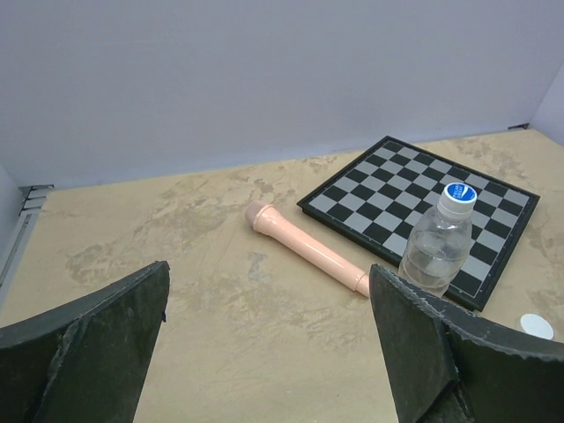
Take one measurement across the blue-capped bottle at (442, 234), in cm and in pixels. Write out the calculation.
True span ~ 5.9 cm
Opposite edges: (418, 222), (469, 249)
Span in pixels = sqrt((469 - 418)**2 + (249 - 222)**2) = 58 px
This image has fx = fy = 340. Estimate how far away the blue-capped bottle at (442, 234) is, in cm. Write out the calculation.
Depth = focal length * true span / span in pixels = 340 * 5.9 / 58 = 34.6 cm
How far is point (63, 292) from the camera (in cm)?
47.6
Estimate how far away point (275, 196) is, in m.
0.636
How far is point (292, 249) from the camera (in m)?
0.527
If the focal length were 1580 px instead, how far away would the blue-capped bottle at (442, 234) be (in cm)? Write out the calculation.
Depth = focal length * true span / span in pixels = 1580 * 5.9 / 58 = 160.7 cm
